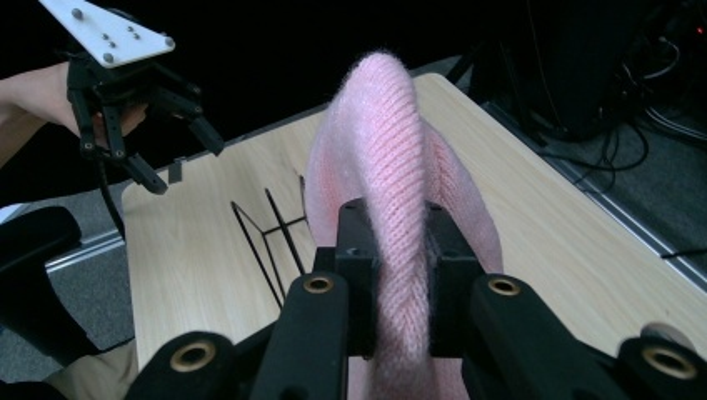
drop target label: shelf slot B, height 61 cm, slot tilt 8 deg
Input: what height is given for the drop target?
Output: 61 cm
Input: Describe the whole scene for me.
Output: A black gripper holds a pink knit item over a light wood-look table. A black wire stand sits on the table behind it, and at the upper left a person's hand is at another black gripper with a white plate on top. The background is dark, with cables on the right and part of a black chair on the left.
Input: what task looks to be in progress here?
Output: Picking up or handling a knit item
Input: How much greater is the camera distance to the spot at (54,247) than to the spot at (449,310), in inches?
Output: 15.5 inches.
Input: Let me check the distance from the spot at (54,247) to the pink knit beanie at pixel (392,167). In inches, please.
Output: 22.1 inches.
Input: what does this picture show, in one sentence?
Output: A wrist-camera view of a black gripper pinching a pink knitted item above a light wooden table, with a wire stand and a second gripper nearby.
